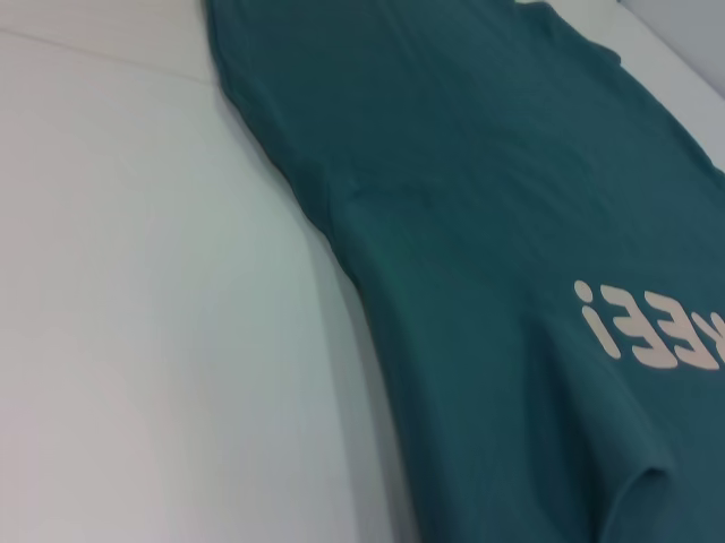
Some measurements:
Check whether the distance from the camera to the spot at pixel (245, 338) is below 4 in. No.
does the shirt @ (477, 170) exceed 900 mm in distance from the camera No.
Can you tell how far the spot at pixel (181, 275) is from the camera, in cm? 25.0 cm.
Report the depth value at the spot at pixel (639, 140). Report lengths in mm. 632 mm.
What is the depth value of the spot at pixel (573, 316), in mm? 357 mm.
